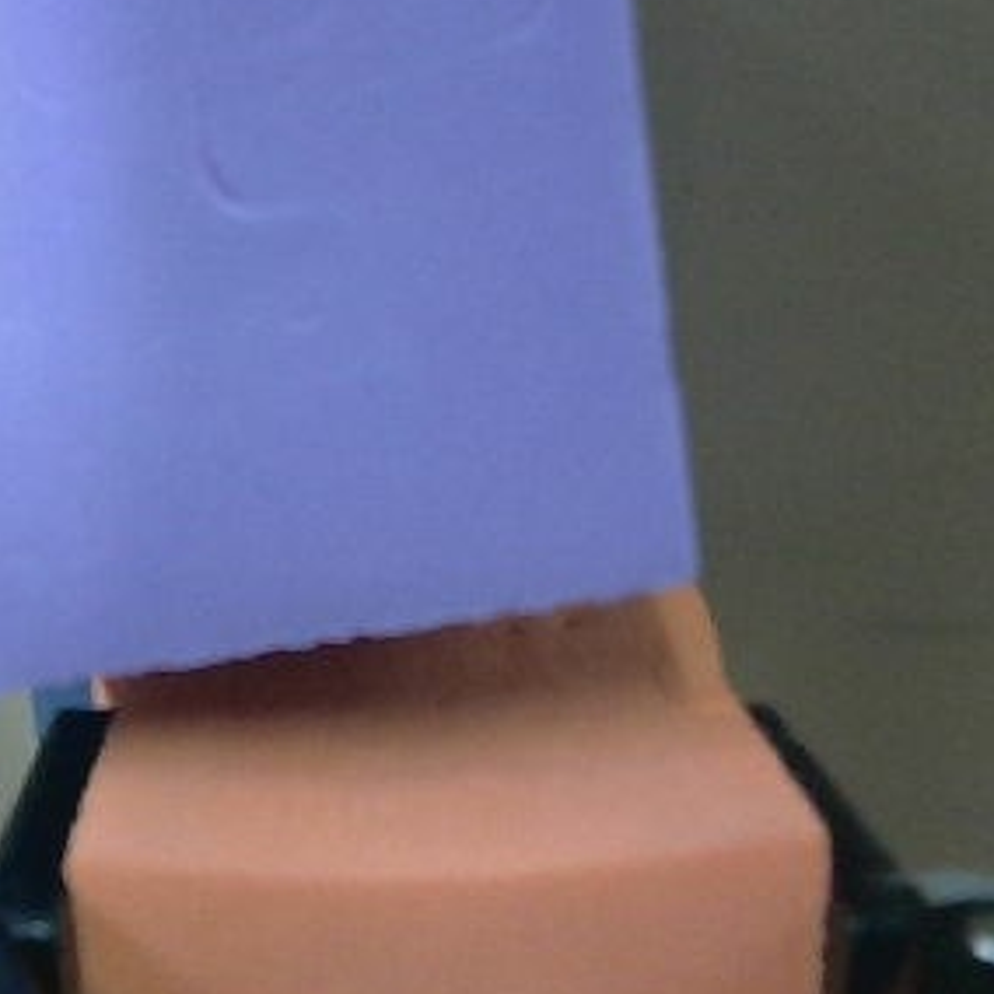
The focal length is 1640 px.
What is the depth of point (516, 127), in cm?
11.2
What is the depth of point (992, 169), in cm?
17.2
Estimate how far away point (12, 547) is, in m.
0.119
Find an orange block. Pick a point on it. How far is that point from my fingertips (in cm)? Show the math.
Where the fingertips would meet: pixel (419, 785), depth ≈ 15.9 cm
Orange block: pixel (449, 915), depth ≈ 11.5 cm
Ahead = object depth − fingertip depth = 11.5 − 15.9 = -4.4 cm
Right of the fingertips ≈ -0.1 cm
Down from the fingertips ≈ -0.2 cm
Straight-line distance = √(ahead² + right² + down²) = √((-4.4)² + (-0.1)² + (-0.2)²) = 4.4 cm
